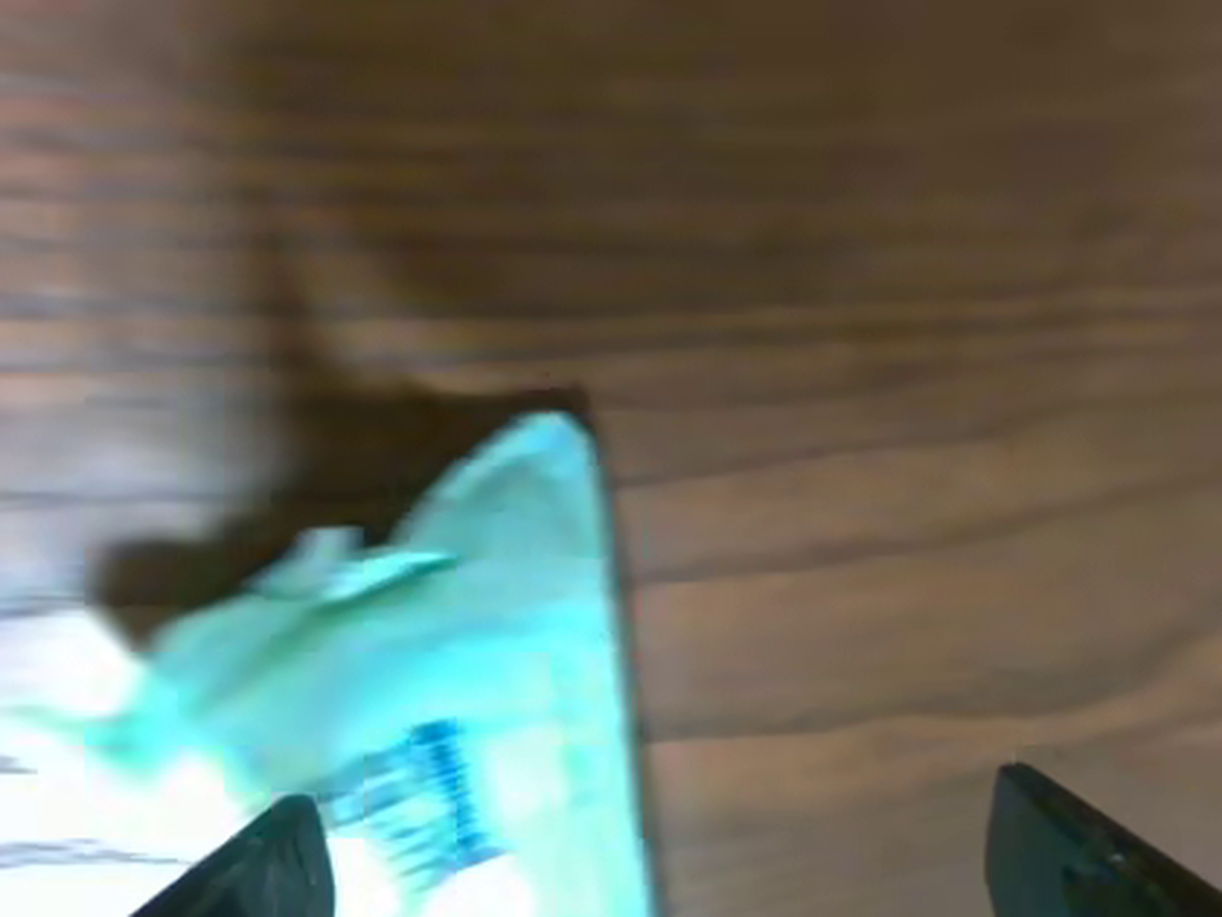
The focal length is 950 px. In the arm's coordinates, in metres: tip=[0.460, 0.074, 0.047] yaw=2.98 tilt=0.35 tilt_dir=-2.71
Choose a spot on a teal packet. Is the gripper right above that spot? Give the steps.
Teal packet: at (394, 685)
Going straight down, the gripper lands at: (543, 687)
Gap right in the image ≈ -0.022 m
Gap up in the image ≈ 0.003 m
Image right, in the arm's axes = (cos(yaw), sin(yaw)) = (cos(2.98), sin(2.98)) = (-0.987, 0.161)
Image up, in the arm's axes = (-sin(yaw), cos(yaw)) = (-0.161, -0.987)
Move = gap right · image right + gap up · image up = -0.022 · (-0.987, 0.161) + 0.003 · (-0.161, -0.987) = (0.021, -0.007) m
Target = tip + move = (0.460, 0.074) + (0.021, -0.007) = (0.481, 0.067) m
Length of the move = √(0.021² + (-0.007)²) = 0.022 m
Lined up (within 0.02 m)? 0.022 ≥ 0.02, so no
